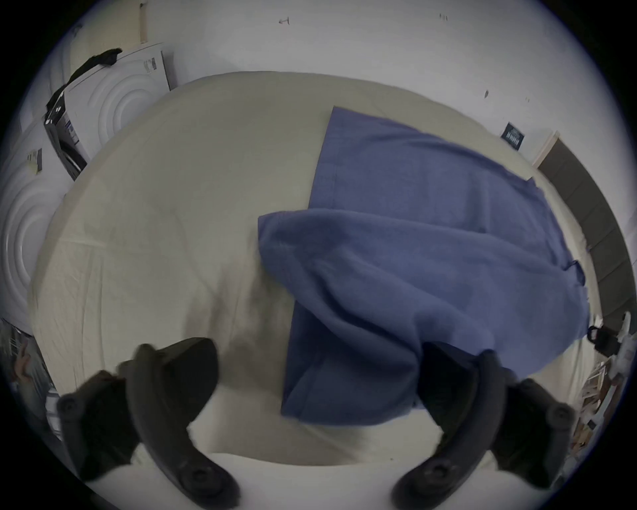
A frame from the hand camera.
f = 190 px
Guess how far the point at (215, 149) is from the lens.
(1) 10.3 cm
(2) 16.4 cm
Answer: 2
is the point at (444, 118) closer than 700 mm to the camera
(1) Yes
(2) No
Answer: 1
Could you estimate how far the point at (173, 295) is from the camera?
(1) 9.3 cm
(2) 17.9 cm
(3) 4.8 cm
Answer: 1
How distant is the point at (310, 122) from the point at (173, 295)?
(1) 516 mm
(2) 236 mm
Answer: 2
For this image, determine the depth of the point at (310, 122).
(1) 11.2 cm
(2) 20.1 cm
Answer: 2
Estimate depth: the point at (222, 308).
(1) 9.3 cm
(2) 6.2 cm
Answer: 1
